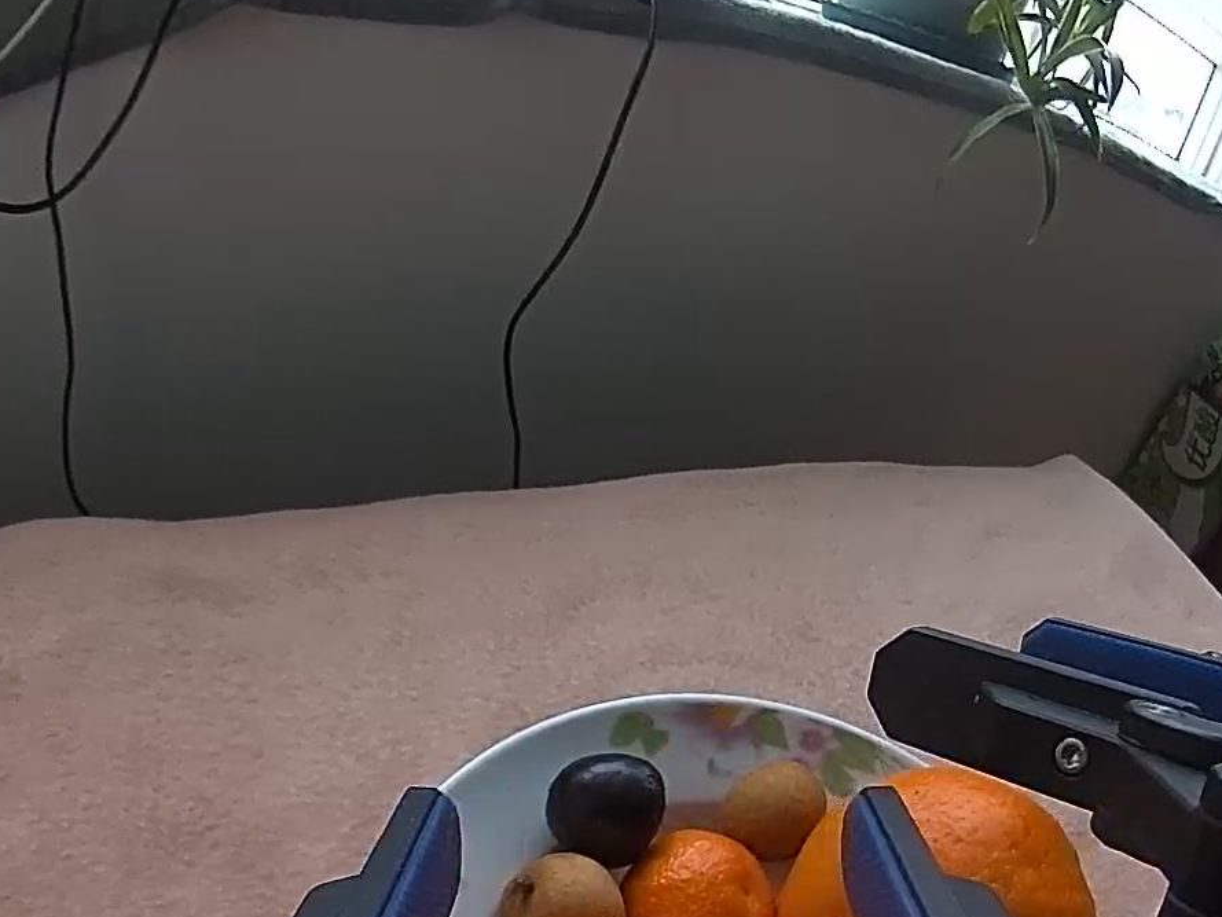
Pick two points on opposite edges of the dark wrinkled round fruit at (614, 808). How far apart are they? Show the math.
True size ≈ 2.5 cm
Opposite edges: (553, 783), (658, 826)
Apparent size = √((658 - 553)² + (826 - 783)²) = 113 px
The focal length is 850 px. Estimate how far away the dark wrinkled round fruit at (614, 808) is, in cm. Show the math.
Distance from the camera = focal length × true size / apparent size = 850 × 2.5 / 113 = 18.8 cm
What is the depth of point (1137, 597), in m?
0.375
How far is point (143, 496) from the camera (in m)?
0.383
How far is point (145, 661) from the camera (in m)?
0.218
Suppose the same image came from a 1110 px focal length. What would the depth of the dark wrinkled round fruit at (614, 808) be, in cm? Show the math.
Distance from the camera = focal length × true size / apparent size = 1110 × 2.5 / 113 = 24.6 cm
